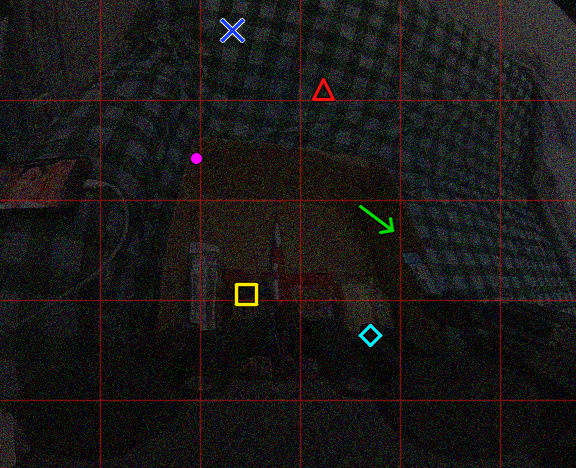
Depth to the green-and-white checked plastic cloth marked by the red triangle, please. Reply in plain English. Depth: 20.7 inches.
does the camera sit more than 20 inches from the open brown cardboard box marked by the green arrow No.
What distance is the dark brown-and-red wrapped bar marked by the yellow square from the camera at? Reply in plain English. The depth is 11.5 inches.
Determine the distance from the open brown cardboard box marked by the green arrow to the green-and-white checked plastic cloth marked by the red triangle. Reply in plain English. Somewhere around 14.7 inches.
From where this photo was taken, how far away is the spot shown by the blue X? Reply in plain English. Roughly 16.7 inches.
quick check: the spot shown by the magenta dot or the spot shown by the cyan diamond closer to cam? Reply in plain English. It looks like the spot shown by the cyan diamond is nearer.
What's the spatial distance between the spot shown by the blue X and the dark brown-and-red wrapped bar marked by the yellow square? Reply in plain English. It's about 20.5 inches.
